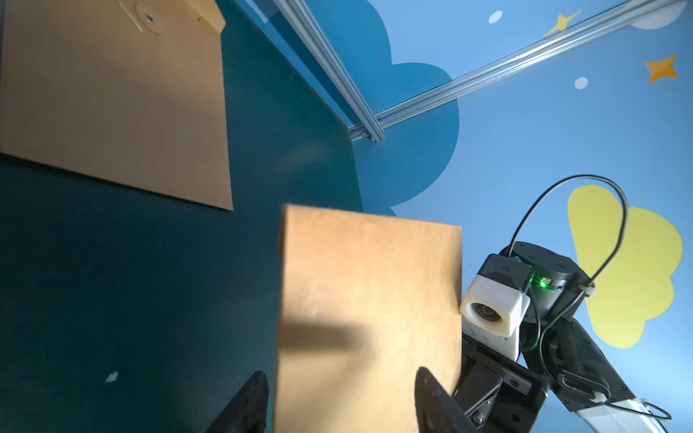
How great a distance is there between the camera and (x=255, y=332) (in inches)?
11.51

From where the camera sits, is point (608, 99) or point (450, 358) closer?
point (450, 358)

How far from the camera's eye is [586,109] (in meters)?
0.57

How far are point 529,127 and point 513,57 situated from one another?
6.54 inches

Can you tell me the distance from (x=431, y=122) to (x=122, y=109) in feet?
2.31

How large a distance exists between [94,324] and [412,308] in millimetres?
215

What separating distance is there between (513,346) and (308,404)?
0.582ft

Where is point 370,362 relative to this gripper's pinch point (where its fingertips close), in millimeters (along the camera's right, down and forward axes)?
(13, 3, 14)

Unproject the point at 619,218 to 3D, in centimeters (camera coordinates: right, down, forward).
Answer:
(62.2, -3.8, 54.2)

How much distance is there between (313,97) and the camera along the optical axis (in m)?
0.55

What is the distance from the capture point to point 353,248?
9.8 centimetres

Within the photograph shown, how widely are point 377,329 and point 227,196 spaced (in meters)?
0.25

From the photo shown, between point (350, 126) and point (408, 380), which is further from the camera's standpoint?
point (350, 126)

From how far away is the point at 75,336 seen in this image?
0.16m

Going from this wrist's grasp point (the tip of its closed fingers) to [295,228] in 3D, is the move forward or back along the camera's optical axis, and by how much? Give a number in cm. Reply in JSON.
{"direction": "back", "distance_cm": 1.7}

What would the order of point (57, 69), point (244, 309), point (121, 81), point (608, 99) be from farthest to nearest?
1. point (608, 99)
2. point (244, 309)
3. point (121, 81)
4. point (57, 69)

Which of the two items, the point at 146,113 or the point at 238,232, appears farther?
the point at 238,232

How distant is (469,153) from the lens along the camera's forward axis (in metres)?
0.67

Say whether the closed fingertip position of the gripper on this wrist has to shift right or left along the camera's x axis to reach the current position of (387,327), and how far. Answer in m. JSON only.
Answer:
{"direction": "right", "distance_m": 0.022}

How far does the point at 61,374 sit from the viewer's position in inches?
5.90

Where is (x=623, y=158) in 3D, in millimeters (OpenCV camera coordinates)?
(629, -163, 540)

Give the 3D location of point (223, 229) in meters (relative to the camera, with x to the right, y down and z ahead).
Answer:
(-0.134, -0.006, 0.274)

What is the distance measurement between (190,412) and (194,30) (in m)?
0.38

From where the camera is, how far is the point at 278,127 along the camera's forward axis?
407 mm

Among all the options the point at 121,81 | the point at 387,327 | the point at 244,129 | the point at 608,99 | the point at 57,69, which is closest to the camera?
the point at 387,327

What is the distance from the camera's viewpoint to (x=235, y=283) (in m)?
0.28

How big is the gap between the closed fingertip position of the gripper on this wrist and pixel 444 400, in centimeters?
3.8
